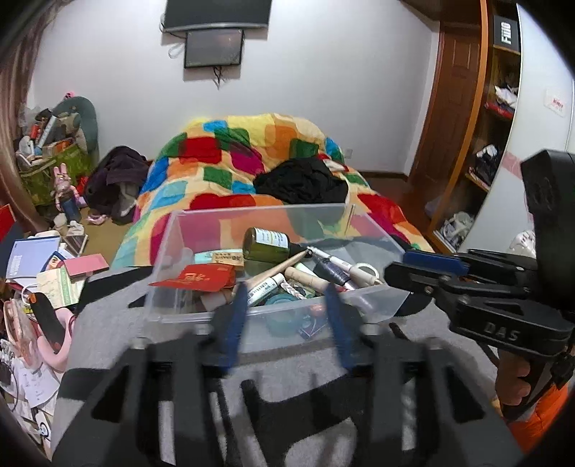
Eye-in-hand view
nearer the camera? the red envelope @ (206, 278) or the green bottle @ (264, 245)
the red envelope

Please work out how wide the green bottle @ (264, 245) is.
approx. 3.9 centimeters

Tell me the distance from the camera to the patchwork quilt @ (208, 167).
approx. 67.7 centimeters

